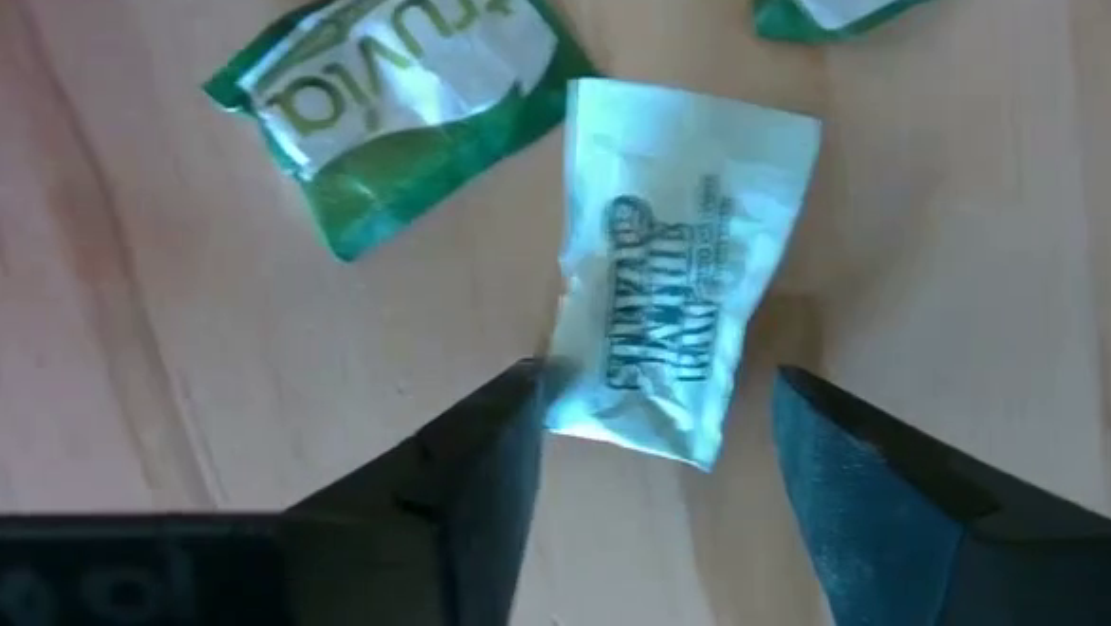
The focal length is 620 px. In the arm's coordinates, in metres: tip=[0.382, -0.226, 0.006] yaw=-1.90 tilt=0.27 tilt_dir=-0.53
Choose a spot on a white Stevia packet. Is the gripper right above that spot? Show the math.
White Stevia packet: at (677, 276)
Going straight down, the gripper lands at: (668, 396)
Gap right in the picture ~ 0.001 m
Gap up in the picture ~ 0.022 m
Picture right, in the arm's axes = (cos(yaw), sin(yaw)) = (cos(-1.90), sin(-1.90)) = (-0.323, -0.946)
Picture up, in the arm's axes = (-sin(yaw), cos(yaw)) = (0.946, -0.323)
Move = gap right * picture right + gap up * picture up = 0.001 * (-0.323, -0.946) + 0.022 * (0.946, -0.323) = (0.020, -0.008) m
Target = tip + move = (0.382, -0.226) + (0.020, -0.008) = (0.402, -0.234) m
Length of the move = sqrt(0.020**2 + (-0.008)**2) = 0.022 m
Lined up (within 0.02 m)? 0.022 >= 0.02, so no
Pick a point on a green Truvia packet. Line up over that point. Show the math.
Green Truvia packet: at (389, 97)
Going straight down, the gripper lands at: (668, 396)
Gap right in the picture ~ -0.045 m
Gap up in the picture ~ 0.050 m
Picture right, in the arm's axes = (cos(yaw), sin(yaw)) = (cos(-1.90), sin(-1.90)) = (-0.323, -0.946)
Picture up, in the arm's axes = (-sin(yaw), cos(yaw)) = (0.946, -0.323)
Move = gap right * picture right + gap up * picture up = -0.045 * (-0.323, -0.946) + 0.050 * (0.946, -0.323) = (0.062, 0.026) m
Target = tip + move = (0.382, -0.226) + (0.062, 0.026) = (0.444, -0.200) m
Length of the move = sqrt(0.062**2 + 0.026**2) = 0.067 m
Lined up to begin with (within 0.02 m)? 0.067 >= 0.02, so no
